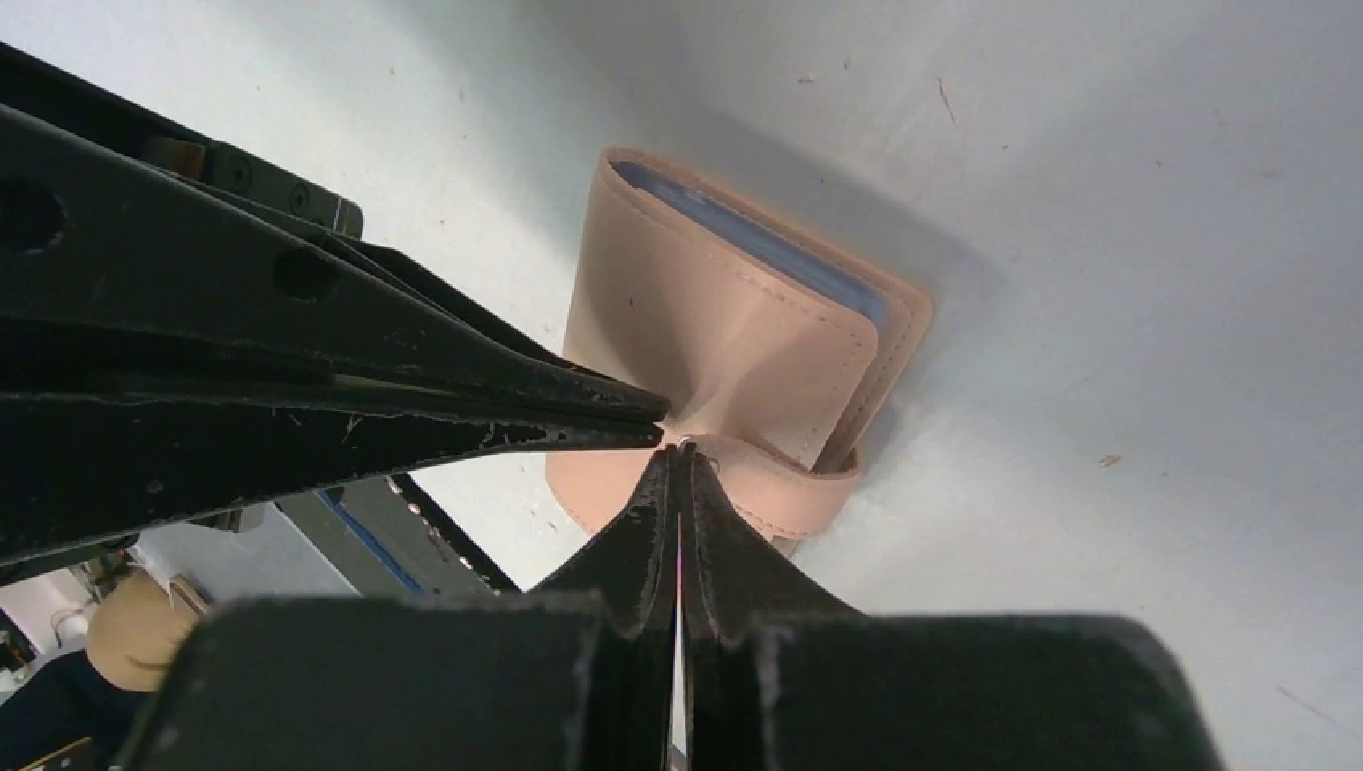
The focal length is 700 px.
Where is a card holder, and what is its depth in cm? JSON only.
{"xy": [730, 314], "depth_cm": 13.9}
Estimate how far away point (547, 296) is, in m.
0.199
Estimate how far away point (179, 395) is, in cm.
9.3
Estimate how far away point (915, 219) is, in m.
0.134
